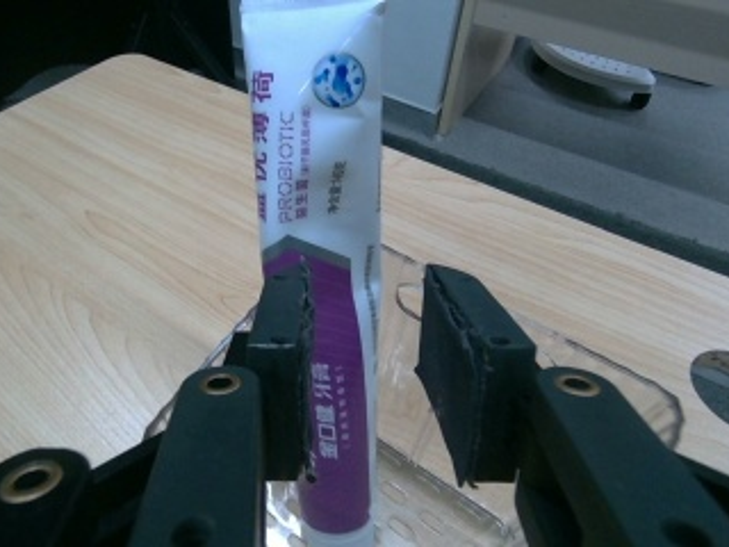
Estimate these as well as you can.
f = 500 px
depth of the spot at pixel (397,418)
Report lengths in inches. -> Close to 8.7 in.
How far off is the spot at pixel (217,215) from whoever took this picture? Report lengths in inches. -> Close to 12.9 in.
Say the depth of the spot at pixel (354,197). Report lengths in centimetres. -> 12.0 cm or so.
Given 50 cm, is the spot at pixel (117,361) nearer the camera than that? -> Yes.
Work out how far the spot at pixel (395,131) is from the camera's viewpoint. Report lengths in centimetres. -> Approximately 146.1 cm.
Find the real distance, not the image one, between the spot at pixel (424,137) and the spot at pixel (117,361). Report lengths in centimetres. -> Roughly 130.6 cm.
